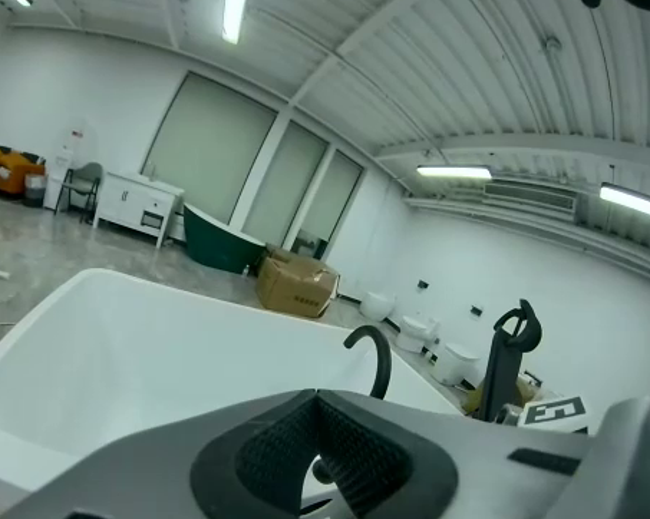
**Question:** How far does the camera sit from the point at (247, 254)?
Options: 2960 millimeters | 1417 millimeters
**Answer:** 2960 millimeters

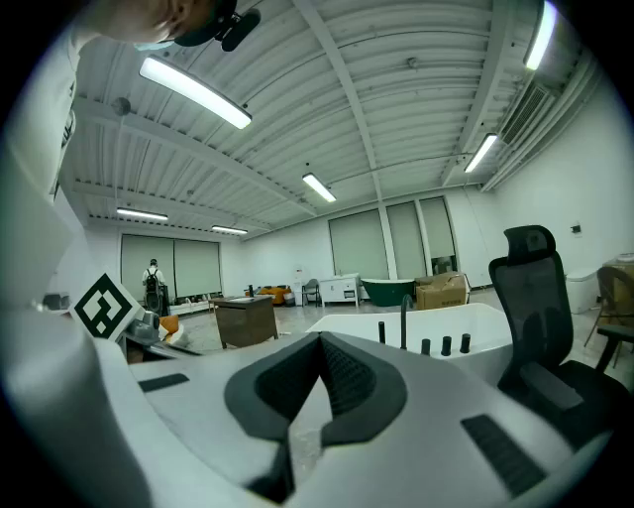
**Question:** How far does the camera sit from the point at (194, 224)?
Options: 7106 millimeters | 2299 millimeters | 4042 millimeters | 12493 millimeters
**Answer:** 4042 millimeters

